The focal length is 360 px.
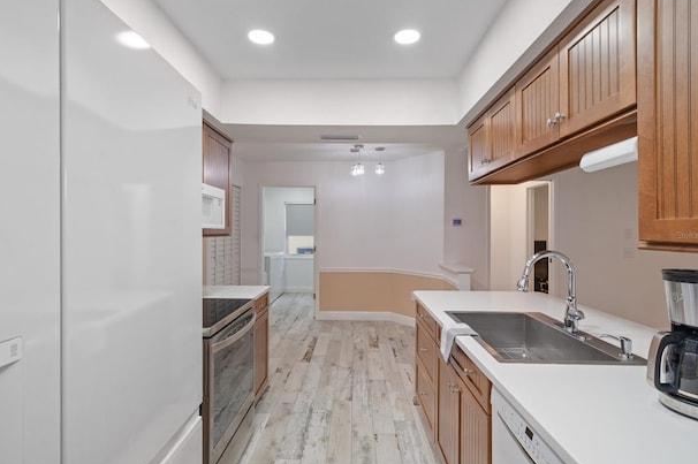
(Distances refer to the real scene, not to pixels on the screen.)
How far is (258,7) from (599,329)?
2.43 metres

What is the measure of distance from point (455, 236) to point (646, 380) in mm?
3732

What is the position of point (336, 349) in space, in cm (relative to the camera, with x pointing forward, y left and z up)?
(417, 14, -137)

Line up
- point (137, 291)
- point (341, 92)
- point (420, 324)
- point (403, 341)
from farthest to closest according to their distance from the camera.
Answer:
1. point (403, 341)
2. point (341, 92)
3. point (420, 324)
4. point (137, 291)

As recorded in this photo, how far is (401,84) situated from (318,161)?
9.32 feet

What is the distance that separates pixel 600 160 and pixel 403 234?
4.13m

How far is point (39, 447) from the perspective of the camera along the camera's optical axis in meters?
0.58

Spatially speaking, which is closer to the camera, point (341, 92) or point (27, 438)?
point (27, 438)

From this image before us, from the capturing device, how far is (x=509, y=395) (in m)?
1.07

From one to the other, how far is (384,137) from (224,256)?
9.44ft

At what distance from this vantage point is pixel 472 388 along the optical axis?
4.60 ft

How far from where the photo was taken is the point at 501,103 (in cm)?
217

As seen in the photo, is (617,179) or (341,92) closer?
(617,179)

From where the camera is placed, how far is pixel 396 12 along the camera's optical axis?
2.01 metres

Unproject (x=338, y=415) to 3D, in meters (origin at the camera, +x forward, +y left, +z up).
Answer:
(2.65, 0.08, -1.36)

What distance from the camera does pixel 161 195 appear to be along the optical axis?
0.93 m

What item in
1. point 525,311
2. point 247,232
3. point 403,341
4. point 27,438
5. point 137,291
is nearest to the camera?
point 27,438

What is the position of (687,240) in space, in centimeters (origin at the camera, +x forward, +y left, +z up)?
(86, -82, -2)

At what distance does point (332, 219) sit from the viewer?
5623mm

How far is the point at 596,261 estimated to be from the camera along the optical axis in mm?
2670

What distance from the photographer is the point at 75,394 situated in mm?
647

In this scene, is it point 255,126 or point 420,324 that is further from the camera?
point 255,126

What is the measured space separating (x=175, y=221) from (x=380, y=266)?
4.74m
